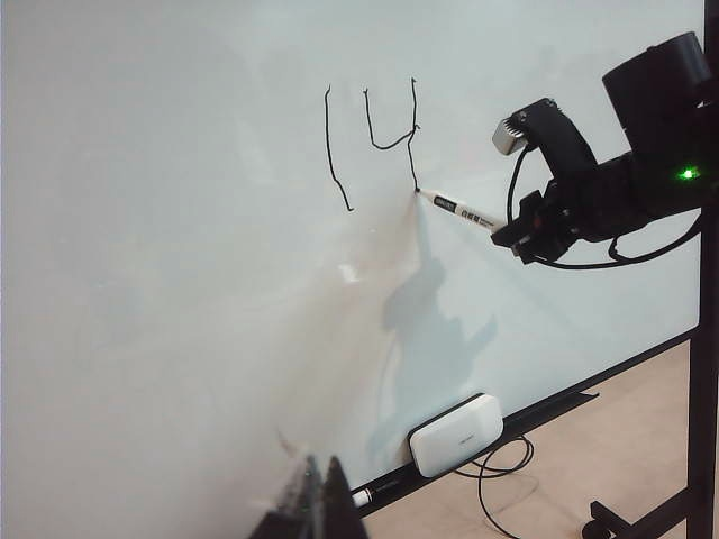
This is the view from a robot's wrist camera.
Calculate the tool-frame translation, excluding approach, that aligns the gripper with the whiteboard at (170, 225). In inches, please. It's 6.9 in to the left and 4.3 in down.
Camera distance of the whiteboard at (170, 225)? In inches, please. Depth: 18.4 in.
